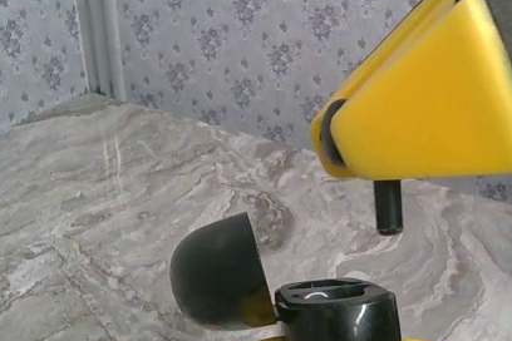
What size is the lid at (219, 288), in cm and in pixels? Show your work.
Actual span ≈ 2.0 cm
Opposite edges: (203, 227), (231, 329)
Apparent span = √((231 − 203)² + (329 − 227)²) = 106 px
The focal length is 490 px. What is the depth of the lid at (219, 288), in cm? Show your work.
Distance = focal length × actual span ÷ apparent span = 490 × 2.0 ÷ 106 = 9.2 cm
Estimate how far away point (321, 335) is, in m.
0.080
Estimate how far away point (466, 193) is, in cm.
65.2
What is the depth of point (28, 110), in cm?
68.9
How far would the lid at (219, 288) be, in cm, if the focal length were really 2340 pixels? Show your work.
Distance = focal length × actual span ÷ apparent span = 2340 × 2.0 ÷ 106 = 44.2 cm
